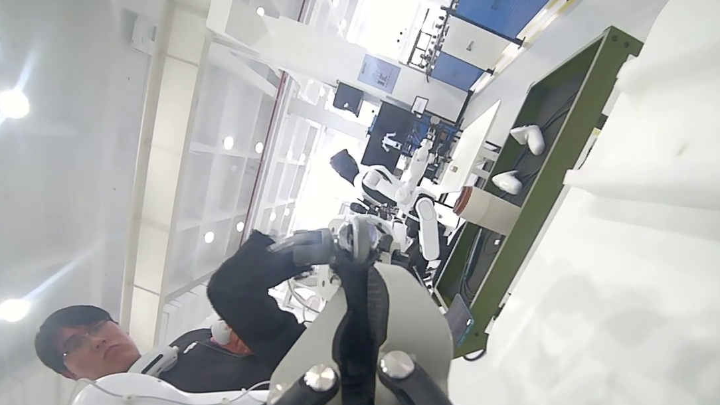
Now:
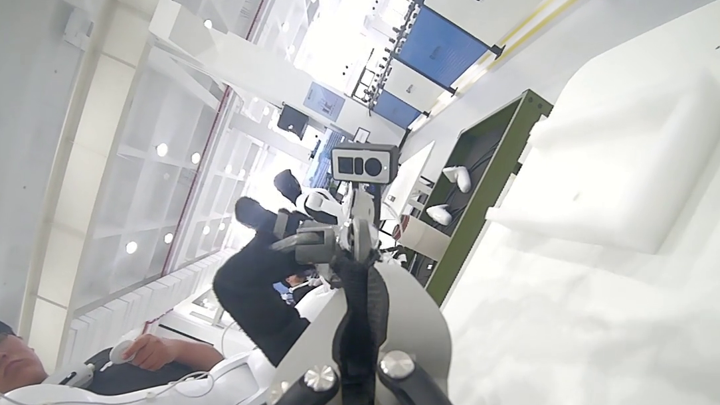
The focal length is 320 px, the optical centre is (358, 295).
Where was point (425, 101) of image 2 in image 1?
[488, 57]
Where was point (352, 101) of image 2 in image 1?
[408, 68]
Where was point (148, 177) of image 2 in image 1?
[218, 170]
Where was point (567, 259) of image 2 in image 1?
[669, 228]
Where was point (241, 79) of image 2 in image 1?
[296, 62]
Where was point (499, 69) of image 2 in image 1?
[572, 11]
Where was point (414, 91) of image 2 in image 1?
[476, 48]
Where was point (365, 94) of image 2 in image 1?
[422, 59]
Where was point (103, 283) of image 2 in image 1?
[187, 271]
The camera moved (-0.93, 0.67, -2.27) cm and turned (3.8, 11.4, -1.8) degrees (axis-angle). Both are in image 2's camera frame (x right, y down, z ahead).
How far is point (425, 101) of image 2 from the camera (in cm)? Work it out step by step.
In image 1: (488, 57)
Lens distortion: too large to triangulate
Depth ≈ 471.8 cm
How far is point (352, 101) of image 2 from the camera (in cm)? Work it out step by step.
In image 1: (408, 68)
Lens distortion: small
Corrected for the turn = (408, 68) rotated by (-3.8, -11.4, 1.8) degrees = (350, 102)
Parallax in x = 350 - 352 = -2 px, too small to triangulate
Depth ≈ 519.4 cm
